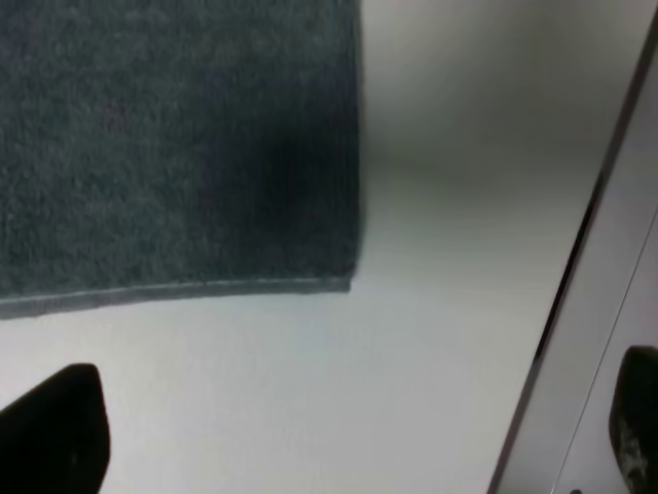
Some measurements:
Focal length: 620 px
How far away from the viewer does the surface at (450, 345) sit? 23.0 centimetres.
More than 10 centimetres between the camera and the surface at (195, 132)? Yes.
In this picture, how far from the camera is the surface at (542, 102)? 22.3 centimetres.
Depth reading at the surface at (62, 93)? 20.7 centimetres.
Please report the distance between the lens and the surface at (162, 340). 22.0 centimetres.
How far into the scene is the surface at (394, 55), counting from the camera? 21.6 centimetres.
Estimate how far from the lens the surface at (182, 285) is. 21.8 centimetres.
